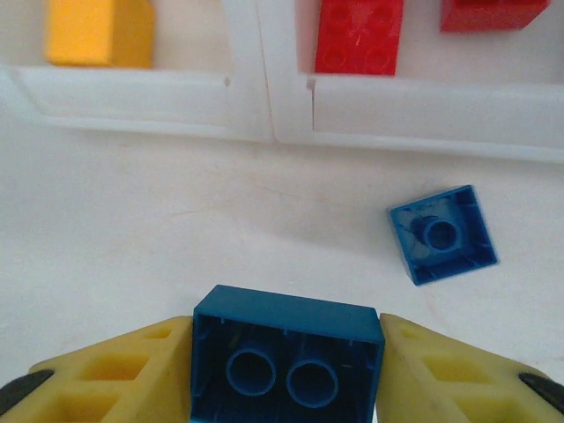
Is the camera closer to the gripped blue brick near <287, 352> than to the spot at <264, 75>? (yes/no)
yes
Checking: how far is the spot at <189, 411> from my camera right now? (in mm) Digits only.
84
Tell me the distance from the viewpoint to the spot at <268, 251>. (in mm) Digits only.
168
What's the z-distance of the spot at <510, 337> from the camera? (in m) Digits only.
0.150
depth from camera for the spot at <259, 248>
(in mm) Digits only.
169
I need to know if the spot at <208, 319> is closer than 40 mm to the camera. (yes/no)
no
